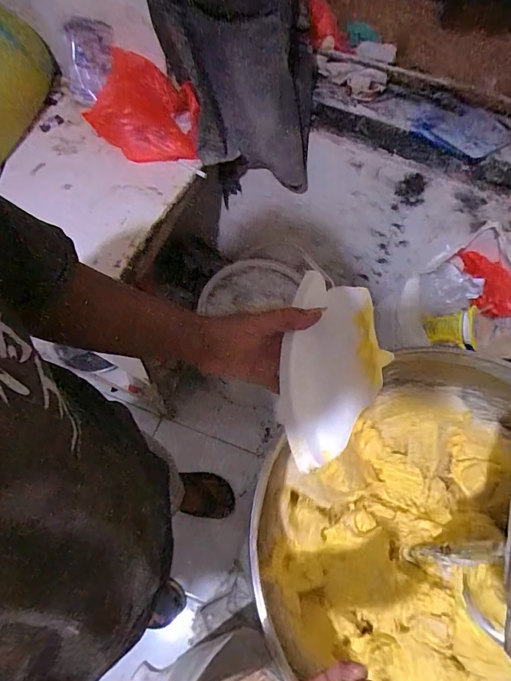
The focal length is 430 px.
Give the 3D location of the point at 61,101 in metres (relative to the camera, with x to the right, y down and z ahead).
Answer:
(-0.382, -0.473, 0.852)

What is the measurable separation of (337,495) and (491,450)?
0.791 ft

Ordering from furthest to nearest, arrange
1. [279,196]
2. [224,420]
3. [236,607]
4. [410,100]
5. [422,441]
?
[224,420], [236,607], [279,196], [410,100], [422,441]

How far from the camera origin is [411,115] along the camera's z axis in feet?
2.481

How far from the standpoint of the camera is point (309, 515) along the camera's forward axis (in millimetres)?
619

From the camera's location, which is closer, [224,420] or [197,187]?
[197,187]

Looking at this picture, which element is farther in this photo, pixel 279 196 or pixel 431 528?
pixel 279 196

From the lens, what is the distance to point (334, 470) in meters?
0.646

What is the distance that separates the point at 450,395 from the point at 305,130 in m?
0.528

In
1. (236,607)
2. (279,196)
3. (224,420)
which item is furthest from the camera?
(224,420)

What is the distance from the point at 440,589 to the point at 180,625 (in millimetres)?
767

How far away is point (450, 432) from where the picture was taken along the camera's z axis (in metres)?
0.691

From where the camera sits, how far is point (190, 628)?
106.5cm

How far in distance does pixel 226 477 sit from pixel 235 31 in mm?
1027

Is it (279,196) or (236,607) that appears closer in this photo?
(279,196)

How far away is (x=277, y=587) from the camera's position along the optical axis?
0.572 metres

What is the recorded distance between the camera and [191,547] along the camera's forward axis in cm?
118.9

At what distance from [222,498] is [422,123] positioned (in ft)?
3.353

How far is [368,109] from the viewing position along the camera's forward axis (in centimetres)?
75.4

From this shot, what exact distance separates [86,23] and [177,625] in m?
1.328

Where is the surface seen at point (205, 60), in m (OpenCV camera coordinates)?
(-0.084, -0.473, 0.728)

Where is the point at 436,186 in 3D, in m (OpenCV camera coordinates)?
(0.328, -0.279, 0.781)

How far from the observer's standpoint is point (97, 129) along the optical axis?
2.699ft
